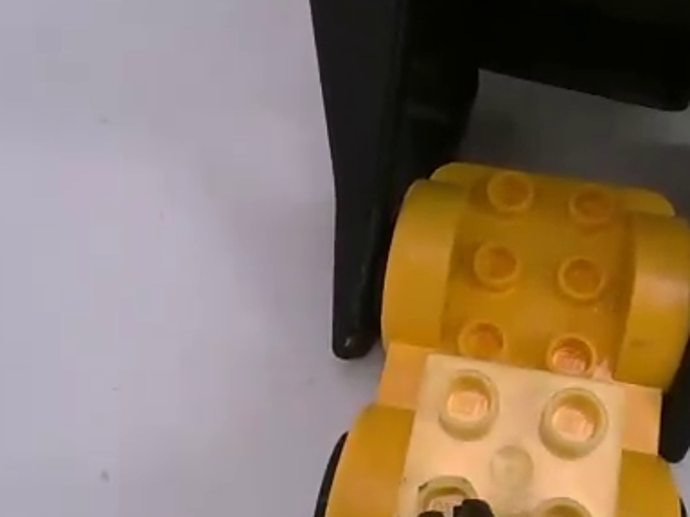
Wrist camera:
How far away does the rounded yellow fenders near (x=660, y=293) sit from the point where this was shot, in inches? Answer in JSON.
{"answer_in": 4.5}

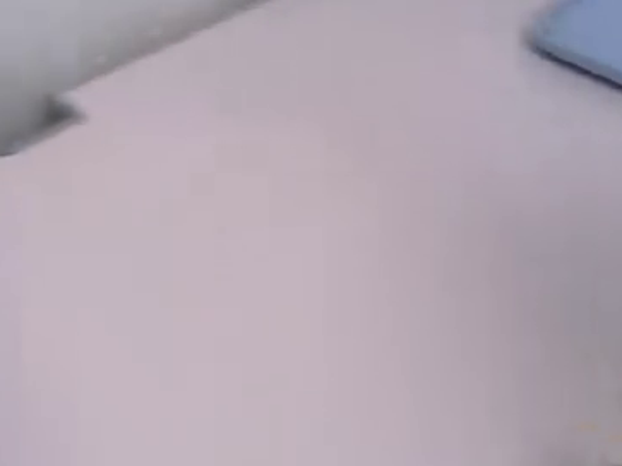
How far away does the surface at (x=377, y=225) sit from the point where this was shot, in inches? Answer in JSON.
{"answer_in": 15.3}

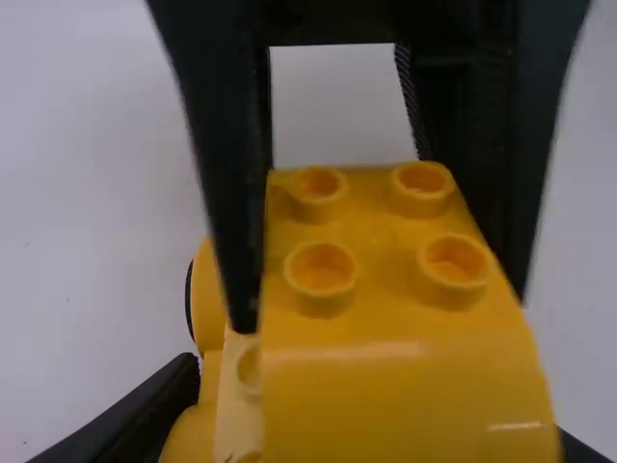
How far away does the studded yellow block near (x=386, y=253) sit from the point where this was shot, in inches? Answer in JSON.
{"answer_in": 2.1}

